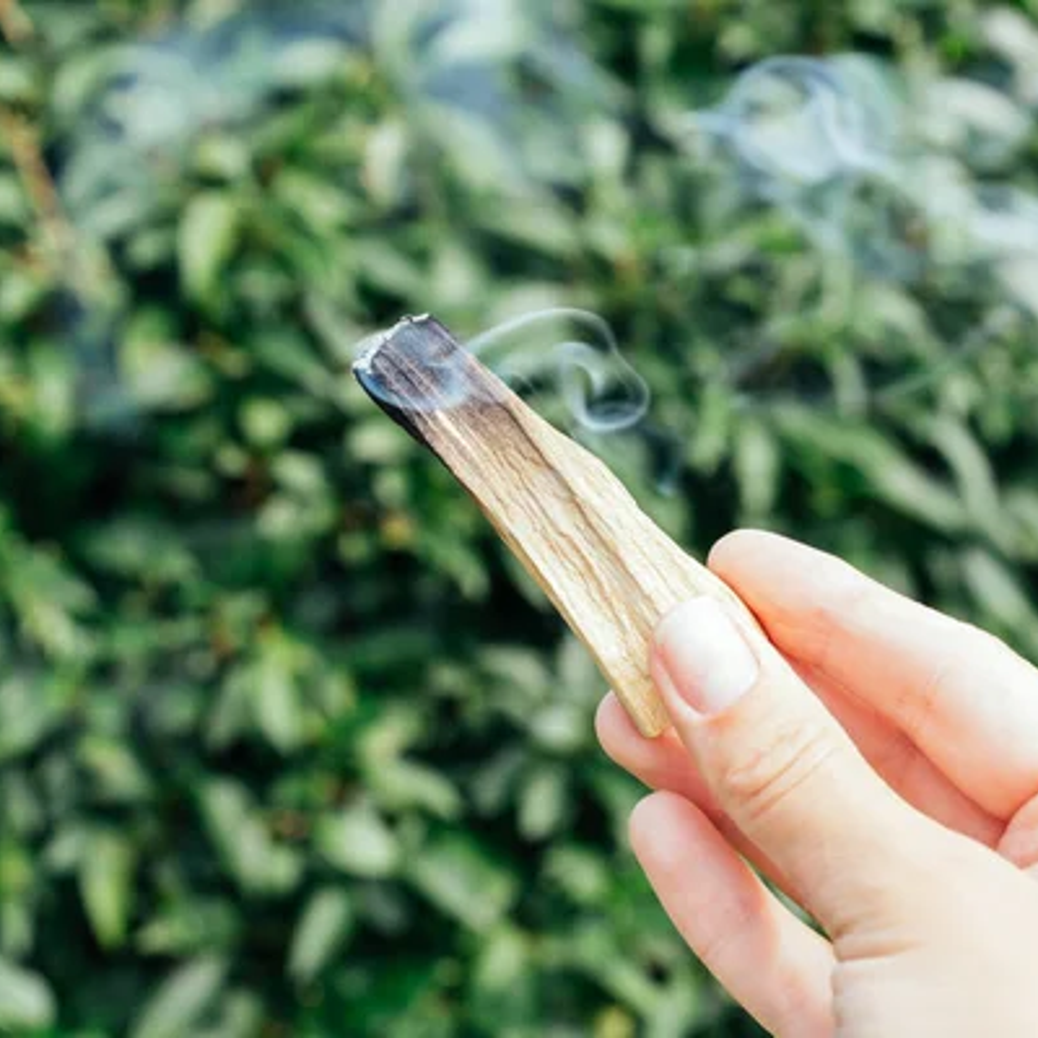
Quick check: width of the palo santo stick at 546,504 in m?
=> 0.018 m
